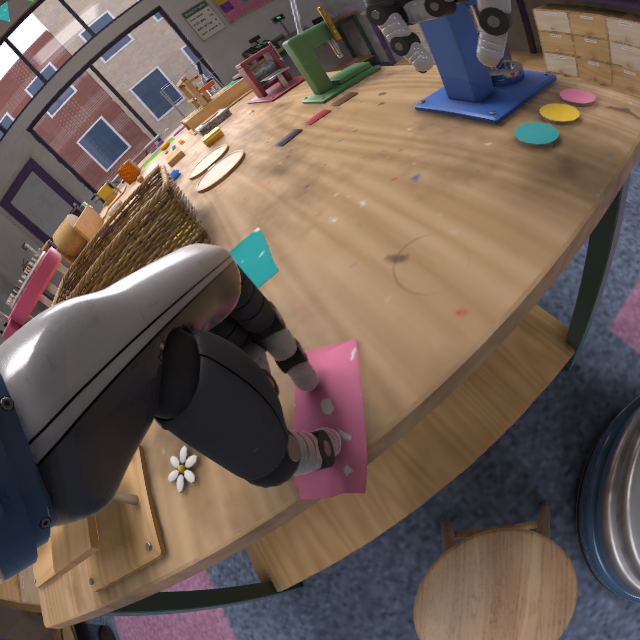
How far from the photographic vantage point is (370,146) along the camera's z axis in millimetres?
427

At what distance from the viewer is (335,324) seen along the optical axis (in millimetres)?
284

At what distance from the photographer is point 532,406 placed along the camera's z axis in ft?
2.770

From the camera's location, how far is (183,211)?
1.478 feet

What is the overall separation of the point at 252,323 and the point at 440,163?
0.957ft

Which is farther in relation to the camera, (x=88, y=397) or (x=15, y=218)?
(x=15, y=218)

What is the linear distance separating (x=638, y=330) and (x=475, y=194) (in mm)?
1050

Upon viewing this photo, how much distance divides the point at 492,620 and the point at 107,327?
2.132 feet

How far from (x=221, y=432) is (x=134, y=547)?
0.289m

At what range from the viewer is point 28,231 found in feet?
9.738

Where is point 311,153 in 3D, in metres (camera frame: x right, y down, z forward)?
(-0.015, -0.286, 0.509)

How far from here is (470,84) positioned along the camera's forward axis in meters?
0.325

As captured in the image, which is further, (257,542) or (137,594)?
(257,542)

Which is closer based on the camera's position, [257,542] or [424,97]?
[424,97]

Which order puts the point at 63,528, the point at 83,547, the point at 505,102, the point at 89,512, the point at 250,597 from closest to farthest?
the point at 89,512, the point at 83,547, the point at 63,528, the point at 505,102, the point at 250,597

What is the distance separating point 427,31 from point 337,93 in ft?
1.289

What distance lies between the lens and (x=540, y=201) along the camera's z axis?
0.782 ft

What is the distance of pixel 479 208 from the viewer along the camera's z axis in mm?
270

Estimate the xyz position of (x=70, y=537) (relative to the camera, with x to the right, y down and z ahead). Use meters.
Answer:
(-0.255, 0.222, 0.208)

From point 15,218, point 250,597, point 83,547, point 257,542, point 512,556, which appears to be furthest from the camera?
point 15,218

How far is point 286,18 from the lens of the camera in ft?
9.773

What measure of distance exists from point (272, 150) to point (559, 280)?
1.088 m

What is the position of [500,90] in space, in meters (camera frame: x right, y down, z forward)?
(0.266, -0.338, 0.342)
